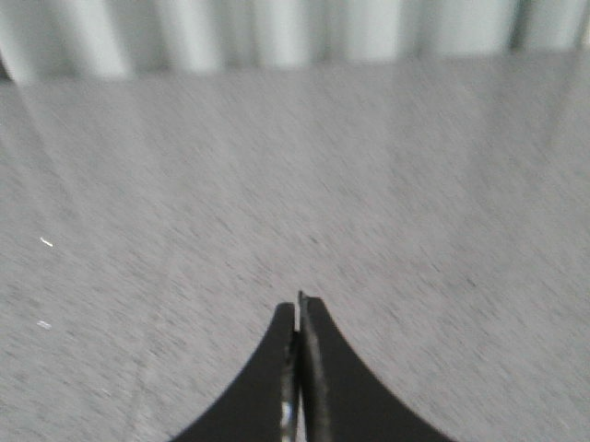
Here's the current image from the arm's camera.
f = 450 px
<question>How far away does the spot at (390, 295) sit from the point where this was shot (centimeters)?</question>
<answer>about 33.7 cm</answer>
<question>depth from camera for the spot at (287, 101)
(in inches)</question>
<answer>about 23.0 in</answer>
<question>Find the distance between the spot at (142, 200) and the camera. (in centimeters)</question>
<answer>about 43.7 cm</answer>
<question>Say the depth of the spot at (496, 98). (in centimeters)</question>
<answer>about 56.9 cm</answer>
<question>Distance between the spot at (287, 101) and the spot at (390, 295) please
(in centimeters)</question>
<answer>about 33.0 cm</answer>
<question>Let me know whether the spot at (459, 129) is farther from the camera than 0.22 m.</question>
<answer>yes</answer>
